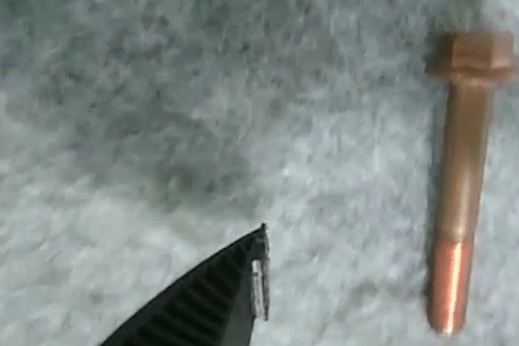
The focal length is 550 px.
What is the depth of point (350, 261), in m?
0.14
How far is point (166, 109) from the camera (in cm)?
12.1
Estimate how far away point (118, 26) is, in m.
0.12
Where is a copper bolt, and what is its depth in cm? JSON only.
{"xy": [459, 178], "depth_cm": 12.9}
